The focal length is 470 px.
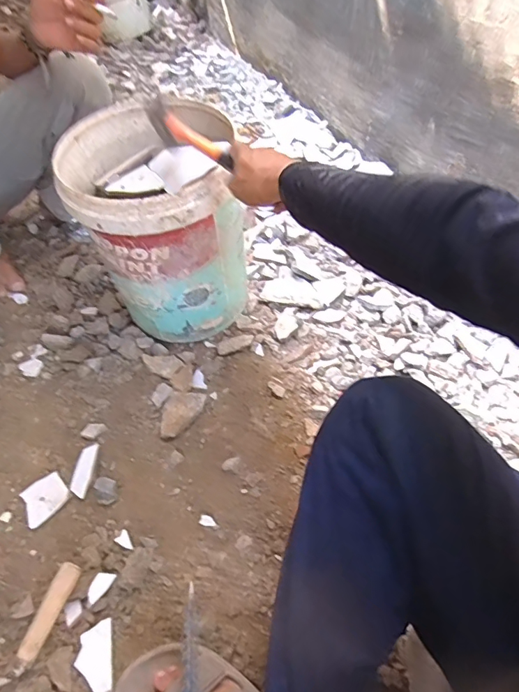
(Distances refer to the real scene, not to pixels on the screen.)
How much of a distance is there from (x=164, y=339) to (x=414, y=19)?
0.881 meters

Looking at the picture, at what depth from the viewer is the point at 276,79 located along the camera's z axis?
172.0 cm

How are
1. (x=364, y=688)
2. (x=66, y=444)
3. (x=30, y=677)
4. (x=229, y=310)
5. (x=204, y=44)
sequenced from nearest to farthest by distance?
(x=364, y=688), (x=30, y=677), (x=66, y=444), (x=229, y=310), (x=204, y=44)

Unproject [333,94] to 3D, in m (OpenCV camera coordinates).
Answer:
(0.227, -0.776, 1.436)

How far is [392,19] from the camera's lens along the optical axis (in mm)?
1095

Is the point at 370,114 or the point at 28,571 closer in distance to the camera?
the point at 28,571

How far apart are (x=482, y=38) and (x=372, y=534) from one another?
3.115 feet

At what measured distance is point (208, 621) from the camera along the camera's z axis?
63.9 centimetres

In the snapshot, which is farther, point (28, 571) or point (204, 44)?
point (204, 44)

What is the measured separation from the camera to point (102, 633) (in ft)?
2.055

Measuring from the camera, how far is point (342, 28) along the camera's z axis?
50.79 inches

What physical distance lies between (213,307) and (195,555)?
43.5cm

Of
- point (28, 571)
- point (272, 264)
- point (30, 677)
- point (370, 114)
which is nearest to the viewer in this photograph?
point (30, 677)

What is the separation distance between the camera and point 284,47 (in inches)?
63.08

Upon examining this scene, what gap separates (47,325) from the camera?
998mm

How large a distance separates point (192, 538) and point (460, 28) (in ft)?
3.504

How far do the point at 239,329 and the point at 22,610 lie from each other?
23.22 inches

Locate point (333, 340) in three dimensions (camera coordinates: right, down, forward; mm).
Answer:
(153, -11, 967)

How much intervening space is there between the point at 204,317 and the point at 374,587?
1.898 feet

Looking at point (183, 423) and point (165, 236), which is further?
point (183, 423)

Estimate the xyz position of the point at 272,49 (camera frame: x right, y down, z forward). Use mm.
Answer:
(47, -1073, 1682)

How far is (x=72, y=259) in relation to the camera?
111.1cm

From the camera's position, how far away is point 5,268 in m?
1.075
